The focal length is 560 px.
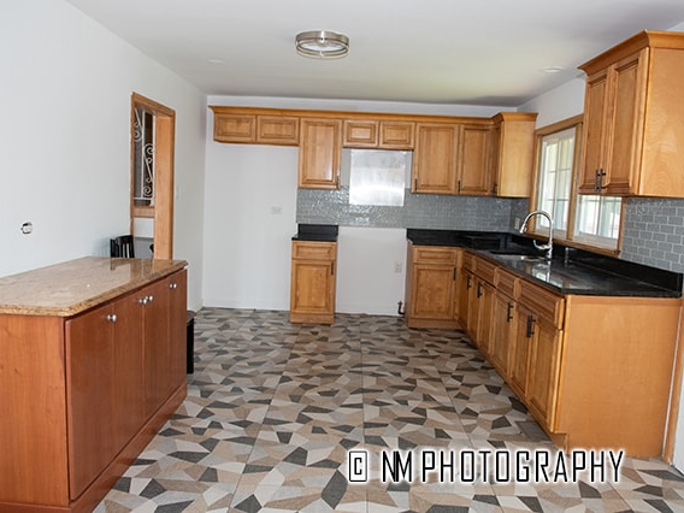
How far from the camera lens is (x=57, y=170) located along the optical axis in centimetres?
313

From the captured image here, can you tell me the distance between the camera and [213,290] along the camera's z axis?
646 cm

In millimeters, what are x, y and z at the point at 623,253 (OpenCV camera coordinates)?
(1820, -20, 3617)

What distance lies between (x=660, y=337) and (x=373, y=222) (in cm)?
373

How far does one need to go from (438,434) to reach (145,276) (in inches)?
73.9

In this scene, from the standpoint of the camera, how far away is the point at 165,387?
324 cm

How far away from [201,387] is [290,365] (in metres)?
0.80

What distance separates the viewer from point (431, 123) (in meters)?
5.92

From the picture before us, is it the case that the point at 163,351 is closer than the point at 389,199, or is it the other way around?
the point at 163,351

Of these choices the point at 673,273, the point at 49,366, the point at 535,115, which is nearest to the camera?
the point at 49,366

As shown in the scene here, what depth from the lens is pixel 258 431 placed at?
126 inches

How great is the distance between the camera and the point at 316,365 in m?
4.47

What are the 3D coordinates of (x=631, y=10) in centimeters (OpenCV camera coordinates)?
(152, -130, 294)

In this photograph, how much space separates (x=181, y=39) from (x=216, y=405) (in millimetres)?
2493

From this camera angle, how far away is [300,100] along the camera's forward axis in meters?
6.13

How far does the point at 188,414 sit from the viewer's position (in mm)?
3398

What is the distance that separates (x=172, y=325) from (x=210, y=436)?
0.68 meters

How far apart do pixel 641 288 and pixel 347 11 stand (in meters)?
2.25

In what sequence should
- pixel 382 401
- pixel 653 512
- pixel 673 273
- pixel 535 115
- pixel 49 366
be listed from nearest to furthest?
pixel 49 366
pixel 653 512
pixel 673 273
pixel 382 401
pixel 535 115

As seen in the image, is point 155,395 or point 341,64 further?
point 341,64

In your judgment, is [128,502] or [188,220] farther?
[188,220]

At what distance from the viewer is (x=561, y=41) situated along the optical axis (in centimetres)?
357

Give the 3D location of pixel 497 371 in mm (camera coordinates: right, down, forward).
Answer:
(1197, 883, 4288)
